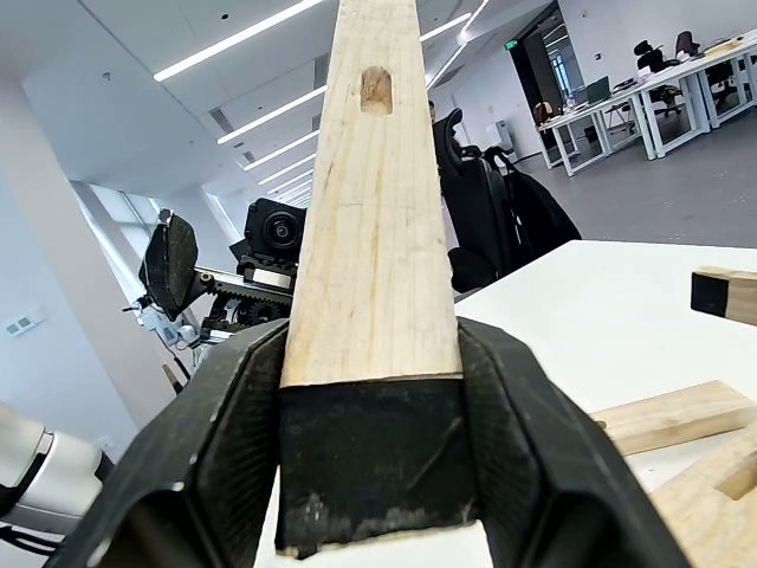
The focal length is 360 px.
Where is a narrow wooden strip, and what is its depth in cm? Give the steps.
Location: (707, 408)
Edge pixels: (670, 393), (682, 442)
Apparent size = sqrt((682 - 670)^2 + (442 - 393)^2) = 50 px
True size ≈ 4.1 cm
Depth = focal length * true size / apparent size = 360 * 4.1 / 50 = 29.5 cm
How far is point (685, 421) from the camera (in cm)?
27.1
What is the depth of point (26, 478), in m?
0.260
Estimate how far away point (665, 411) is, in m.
0.288
